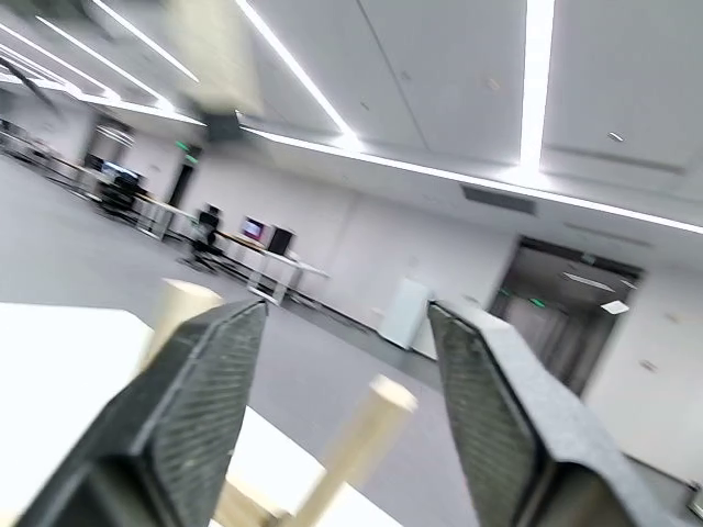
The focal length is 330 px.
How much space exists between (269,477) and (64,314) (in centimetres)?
49.4

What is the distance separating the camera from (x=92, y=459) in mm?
47

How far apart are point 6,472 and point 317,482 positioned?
304mm

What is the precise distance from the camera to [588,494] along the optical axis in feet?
0.152

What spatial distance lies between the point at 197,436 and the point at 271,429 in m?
0.503

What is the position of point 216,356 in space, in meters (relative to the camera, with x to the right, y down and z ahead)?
(-0.028, 0.015, 0.071)

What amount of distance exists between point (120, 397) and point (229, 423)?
2.6cm

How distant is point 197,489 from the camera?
6.4 centimetres

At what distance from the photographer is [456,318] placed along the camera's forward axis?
7.7cm

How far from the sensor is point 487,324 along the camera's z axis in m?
0.073

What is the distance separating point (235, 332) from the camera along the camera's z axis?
0.079m

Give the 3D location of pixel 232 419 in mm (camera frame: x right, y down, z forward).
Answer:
(-28, 32, 80)

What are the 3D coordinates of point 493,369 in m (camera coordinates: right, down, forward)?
(0.027, 0.016, 0.063)

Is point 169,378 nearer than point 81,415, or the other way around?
point 169,378

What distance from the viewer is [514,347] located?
6.7 centimetres

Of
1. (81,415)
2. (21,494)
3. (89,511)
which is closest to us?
(89,511)

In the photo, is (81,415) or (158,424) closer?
(158,424)

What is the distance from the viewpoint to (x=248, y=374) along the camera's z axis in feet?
0.293

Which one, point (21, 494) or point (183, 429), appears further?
point (21, 494)

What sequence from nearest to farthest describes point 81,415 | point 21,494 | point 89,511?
point 89,511
point 21,494
point 81,415

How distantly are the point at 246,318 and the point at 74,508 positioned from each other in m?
0.048

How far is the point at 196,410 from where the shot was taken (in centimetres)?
6.3

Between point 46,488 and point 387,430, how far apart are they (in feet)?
0.503
